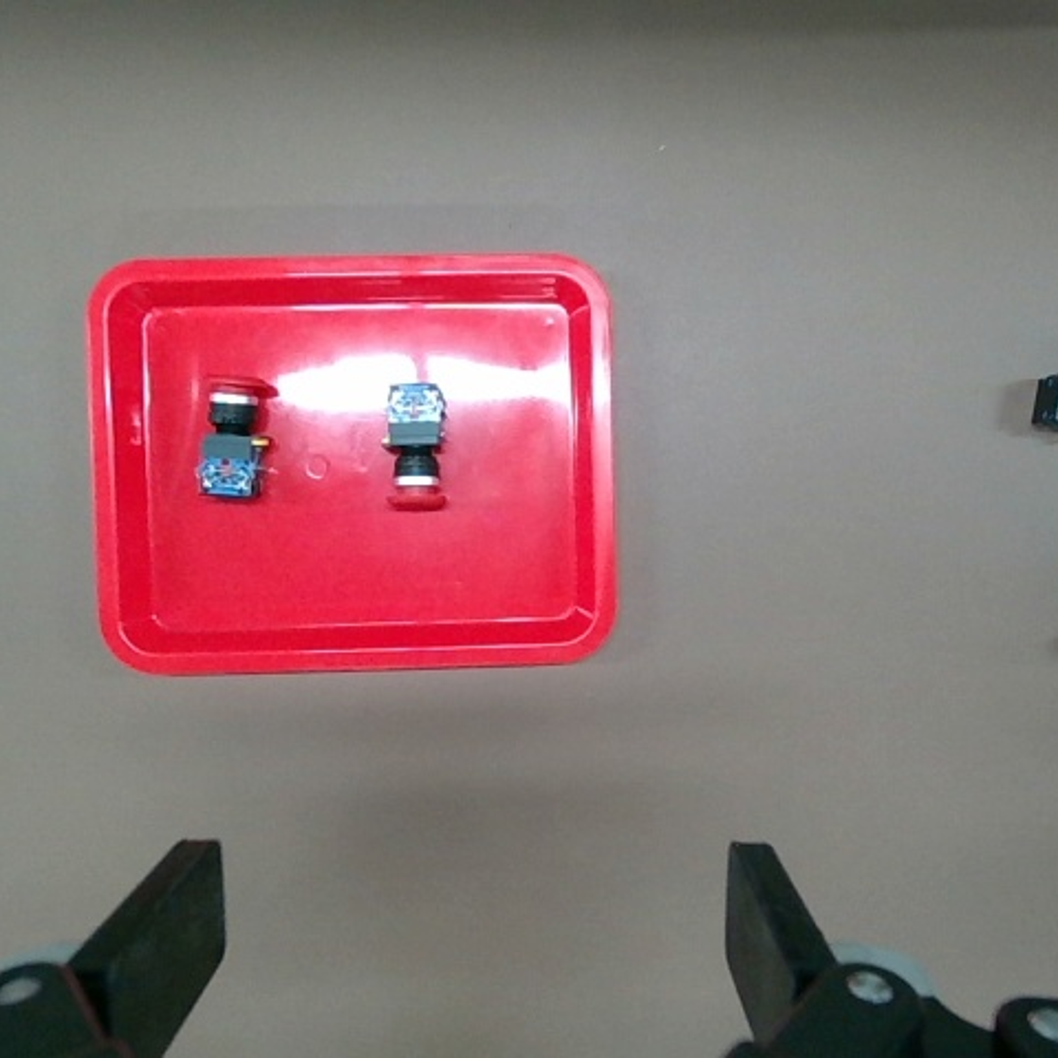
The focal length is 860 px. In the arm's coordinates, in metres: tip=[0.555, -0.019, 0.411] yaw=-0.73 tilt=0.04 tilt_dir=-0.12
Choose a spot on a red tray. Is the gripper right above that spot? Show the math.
Red tray: pixel (296, 578)
Where the gripper would land: (496, 591)
Offset right in the image ~ -0.135 m
Offset up in the image ~ 0.012 m
Image right, in the arm's axes = (cos(yaw), sin(yaw)) = (cos(-0.73), sin(-0.73)) = (0.745, -0.667)
Image up, in the arm's axes = (-sin(yaw), cos(yaw)) = (0.667, 0.745)
Move = offset right * image right + offset up * image up = -0.135 * (0.745, -0.667) + 0.012 * (0.667, 0.745) = (-0.093, 0.099) m
Target = tip + move = (0.555, -0.019) + (-0.093, 0.099) = (0.462, 0.080) m
Length of the move = sqrt((-0.093)**2 + 0.099**2) = 0.136 m
Lined up (within 0.02 m)? 0.136 >= 0.02, so no
